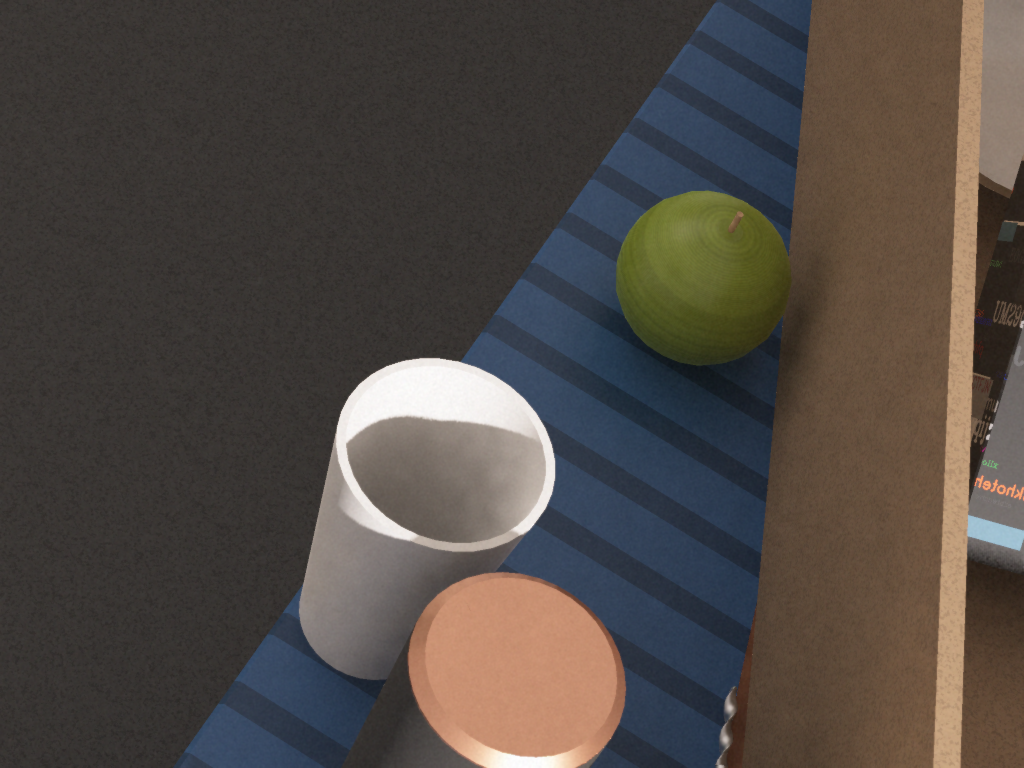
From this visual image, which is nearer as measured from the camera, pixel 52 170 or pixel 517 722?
pixel 517 722

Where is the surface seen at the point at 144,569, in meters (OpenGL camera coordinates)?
(-0.280, -0.141, -1.814)

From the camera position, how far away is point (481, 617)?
27.48 inches

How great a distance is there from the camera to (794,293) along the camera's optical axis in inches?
37.32

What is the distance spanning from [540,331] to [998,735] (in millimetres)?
228

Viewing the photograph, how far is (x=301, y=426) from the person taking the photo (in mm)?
1924

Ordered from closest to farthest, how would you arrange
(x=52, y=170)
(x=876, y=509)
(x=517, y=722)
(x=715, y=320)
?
(x=517, y=722)
(x=876, y=509)
(x=715, y=320)
(x=52, y=170)

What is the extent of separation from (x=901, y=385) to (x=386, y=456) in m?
0.171

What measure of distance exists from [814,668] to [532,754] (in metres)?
0.143

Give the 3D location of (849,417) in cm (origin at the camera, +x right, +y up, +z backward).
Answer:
(11.7, -1.2, -82.6)

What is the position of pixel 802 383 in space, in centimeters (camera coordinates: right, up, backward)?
(10.9, 0.0, -89.9)

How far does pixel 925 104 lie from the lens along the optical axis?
2.758 feet

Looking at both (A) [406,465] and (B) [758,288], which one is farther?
(B) [758,288]

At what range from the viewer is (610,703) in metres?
0.694

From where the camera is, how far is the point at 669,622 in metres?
0.861

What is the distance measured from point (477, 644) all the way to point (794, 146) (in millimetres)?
385

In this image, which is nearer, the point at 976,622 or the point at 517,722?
the point at 517,722

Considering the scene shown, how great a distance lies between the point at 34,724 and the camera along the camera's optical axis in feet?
5.647

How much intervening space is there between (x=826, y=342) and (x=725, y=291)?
0.042m

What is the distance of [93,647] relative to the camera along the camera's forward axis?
176.7cm

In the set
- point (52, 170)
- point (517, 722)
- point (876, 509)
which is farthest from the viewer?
point (52, 170)

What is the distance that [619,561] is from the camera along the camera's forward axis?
0.870m

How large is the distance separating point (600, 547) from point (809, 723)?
12.7 cm
